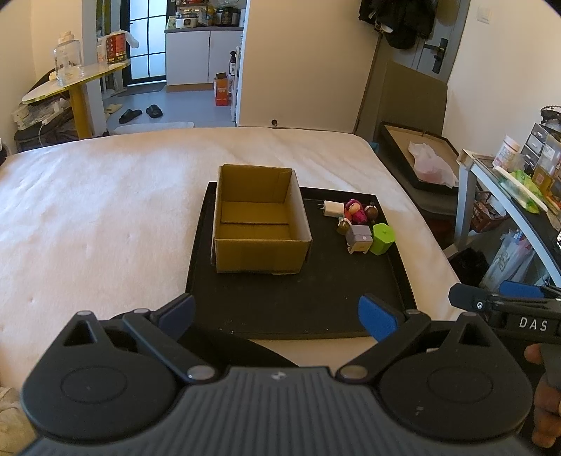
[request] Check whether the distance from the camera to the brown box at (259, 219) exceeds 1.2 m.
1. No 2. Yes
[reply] 1.
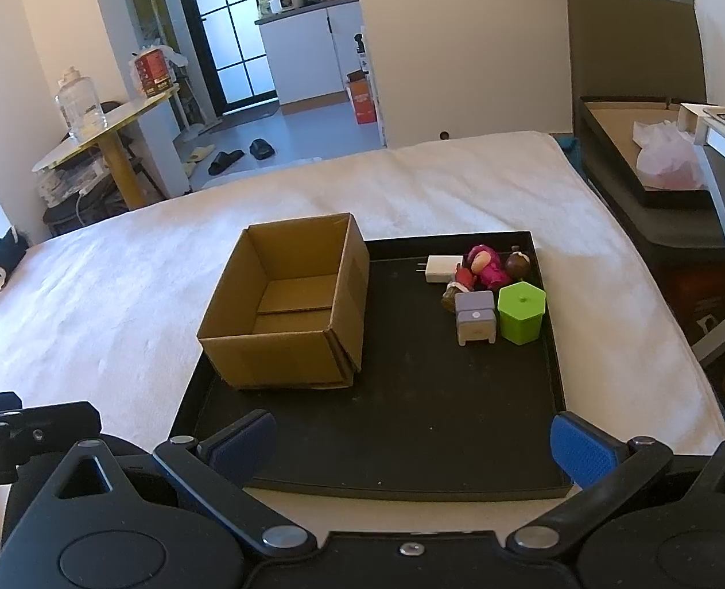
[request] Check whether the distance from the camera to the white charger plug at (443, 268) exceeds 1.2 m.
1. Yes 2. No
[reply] 2.
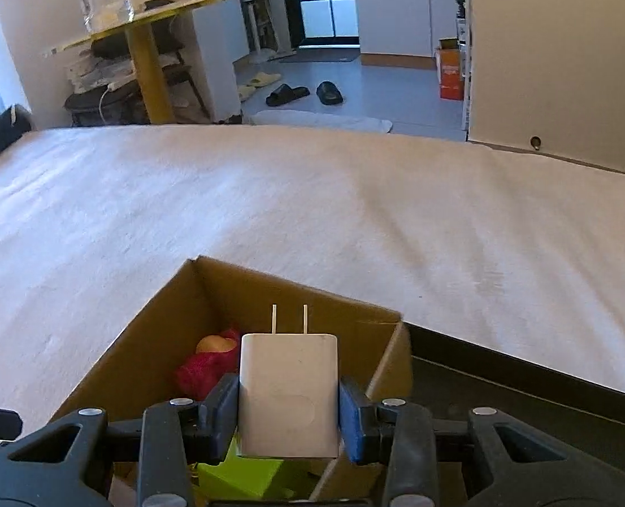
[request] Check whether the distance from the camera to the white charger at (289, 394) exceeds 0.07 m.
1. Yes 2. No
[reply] 1.
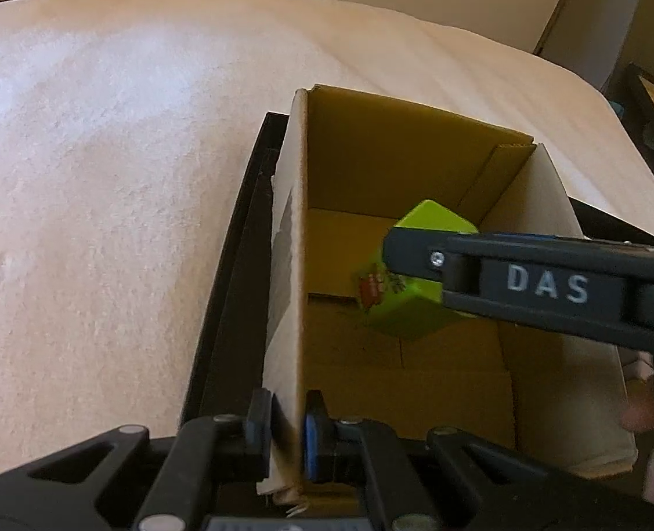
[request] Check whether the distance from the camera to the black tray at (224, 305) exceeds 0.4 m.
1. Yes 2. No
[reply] 2.
